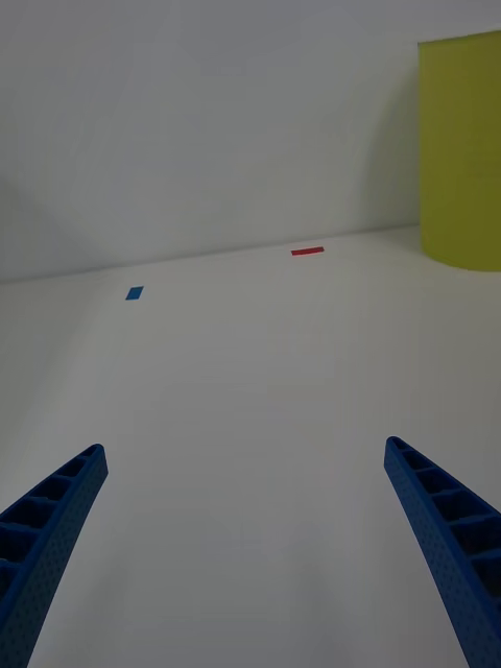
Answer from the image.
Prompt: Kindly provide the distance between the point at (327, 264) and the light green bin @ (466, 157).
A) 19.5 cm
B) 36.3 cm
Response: A

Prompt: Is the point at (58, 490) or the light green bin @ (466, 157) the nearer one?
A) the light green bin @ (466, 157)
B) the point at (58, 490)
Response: B

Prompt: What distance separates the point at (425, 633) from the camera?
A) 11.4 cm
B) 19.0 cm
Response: B

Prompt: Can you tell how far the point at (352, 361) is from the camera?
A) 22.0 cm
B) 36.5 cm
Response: B

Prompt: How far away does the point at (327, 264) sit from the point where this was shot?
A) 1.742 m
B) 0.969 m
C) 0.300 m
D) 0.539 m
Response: D

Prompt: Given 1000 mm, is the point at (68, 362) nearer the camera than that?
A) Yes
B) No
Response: A

